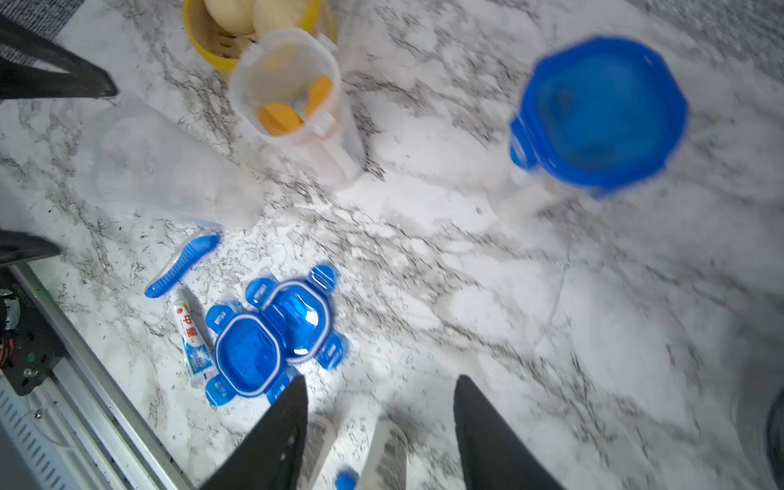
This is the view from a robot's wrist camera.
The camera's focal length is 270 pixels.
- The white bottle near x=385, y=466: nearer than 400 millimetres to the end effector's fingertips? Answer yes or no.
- yes
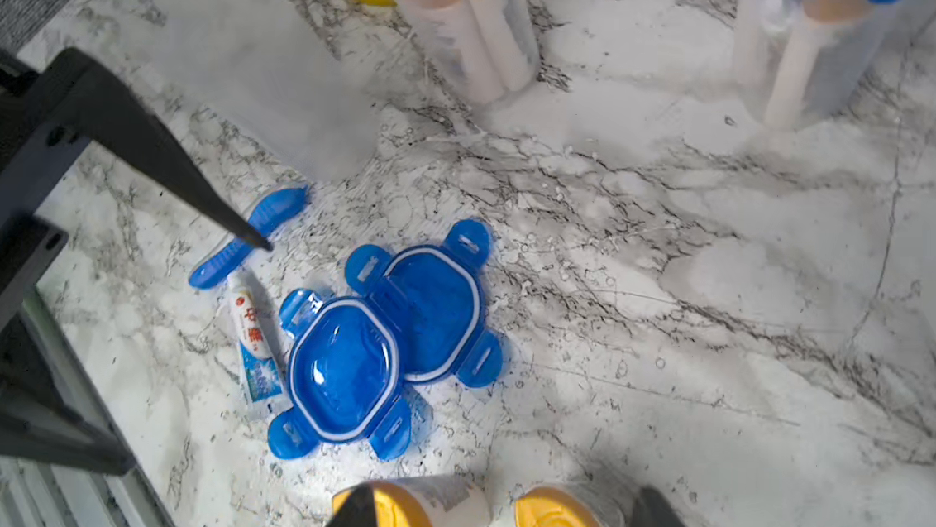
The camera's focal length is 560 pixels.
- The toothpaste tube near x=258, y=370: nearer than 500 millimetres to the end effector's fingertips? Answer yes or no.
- yes
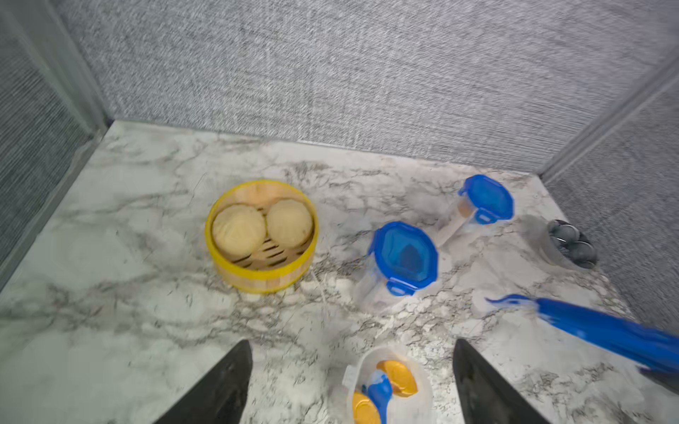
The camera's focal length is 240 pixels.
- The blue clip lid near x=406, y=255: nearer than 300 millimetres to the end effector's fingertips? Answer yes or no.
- yes
